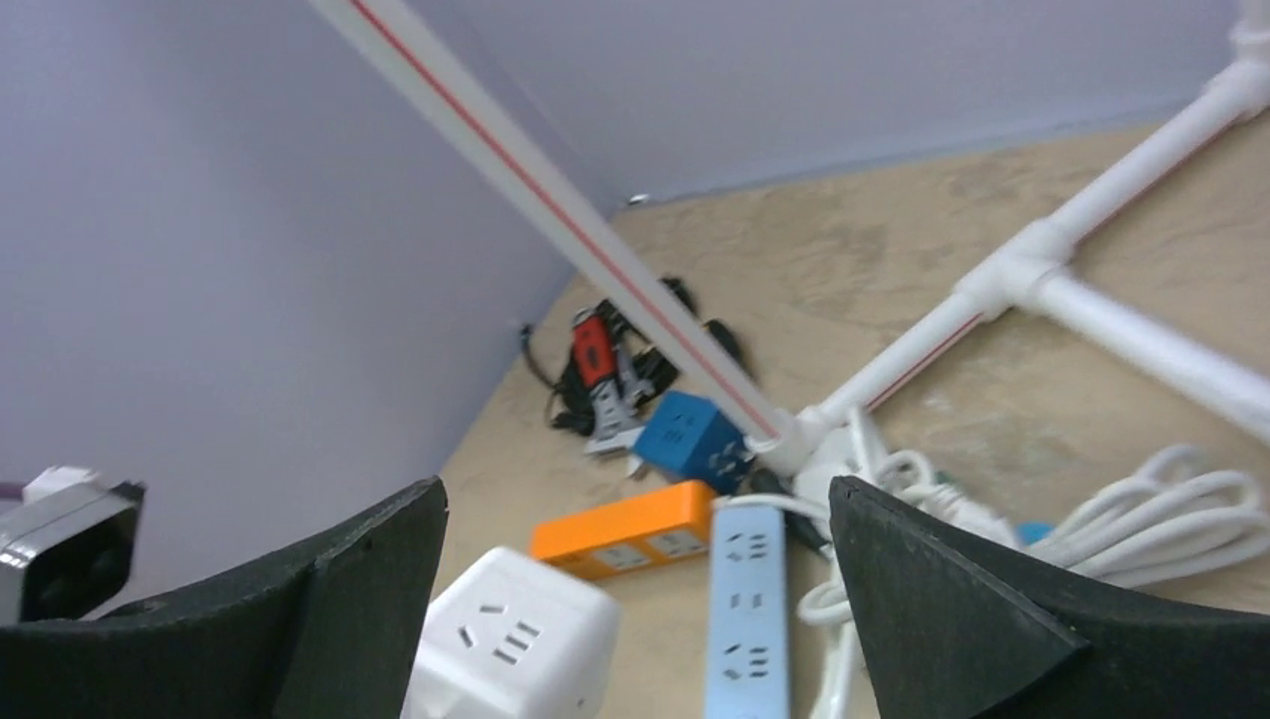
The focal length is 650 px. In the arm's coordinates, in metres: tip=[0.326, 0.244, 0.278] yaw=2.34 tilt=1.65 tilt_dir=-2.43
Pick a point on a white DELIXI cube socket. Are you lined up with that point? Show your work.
White DELIXI cube socket: at (517, 643)
Where the gripper would land if lowered vertically: below the picture
Offset right in the picture ≈ -0.076 m
Offset up in the picture ≈ 0.000 m
Picture right, in the arm's axes = (cos(yaw), sin(yaw)) = (cos(2.34), sin(2.34)) = (-0.696, 0.718)
Picture up, in the arm's axes = (-sin(yaw), cos(yaw)) = (-0.718, -0.696)
Move = offset right × picture right + offset up × picture up = -0.076 × (-0.696, 0.718) + 0.000 × (-0.718, -0.696) = (0.053, -0.055) m
Target = tip + move = (0.326, 0.244) + (0.053, -0.055) = (0.379, 0.189) m
Distance to move = √(0.053² + (-0.055)²) = 0.076 m
Lined up (within 0.02 m)? 0.076 ≥ 0.02, so no
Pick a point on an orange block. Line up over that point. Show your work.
Orange block: at (641, 532)
Where the gripper would land if lowered vertically: below the picture
Offset right in the picture ≈ -0.154 m
Offset up in the picture ≈ 0.166 m
Picture right, in the arm's axes = (cos(yaw), sin(yaw)) = (cos(2.34), sin(2.34)) = (-0.696, 0.718)
Picture up, in the arm's axes = (-sin(yaw), cos(yaw)) = (-0.718, -0.696)
Move = offset right × picture right + offset up × picture up = -0.154 × (-0.696, 0.718) + 0.166 × (-0.718, -0.696) = (-0.012, -0.226) m
Target = tip + move = (0.326, 0.244) + (-0.012, -0.226) = (0.314, 0.018) m
Distance to move = √((-0.012)² + (-0.226)²) = 0.226 m
Lined up before the move (within 0.02 m)? 0.226 ≥ 0.02, so no
